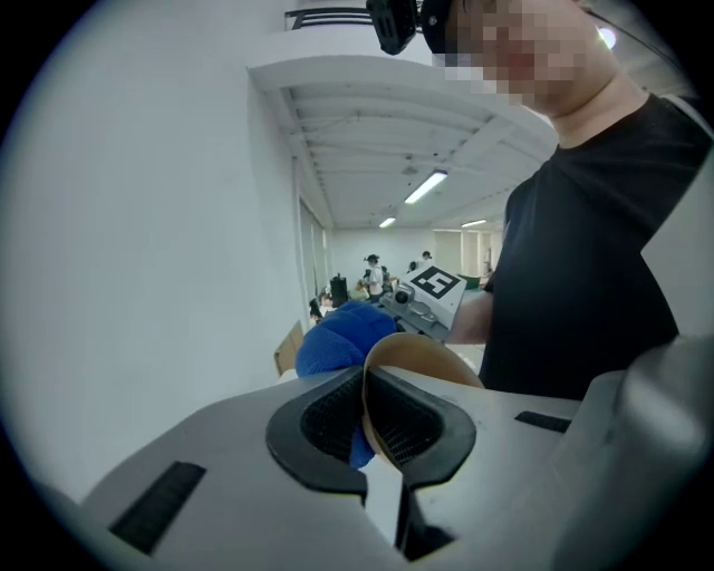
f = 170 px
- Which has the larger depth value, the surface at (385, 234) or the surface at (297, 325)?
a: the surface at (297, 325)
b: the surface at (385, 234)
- b
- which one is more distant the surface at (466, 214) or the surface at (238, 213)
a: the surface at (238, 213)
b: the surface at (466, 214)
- b
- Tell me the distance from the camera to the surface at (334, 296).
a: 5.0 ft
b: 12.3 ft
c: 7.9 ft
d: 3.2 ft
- b
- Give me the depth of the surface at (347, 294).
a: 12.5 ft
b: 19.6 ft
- a
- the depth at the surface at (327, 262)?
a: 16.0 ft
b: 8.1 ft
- a
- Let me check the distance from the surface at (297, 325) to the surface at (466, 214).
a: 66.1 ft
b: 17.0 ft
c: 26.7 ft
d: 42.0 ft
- b
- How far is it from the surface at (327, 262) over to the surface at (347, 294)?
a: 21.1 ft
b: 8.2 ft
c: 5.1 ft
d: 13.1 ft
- c
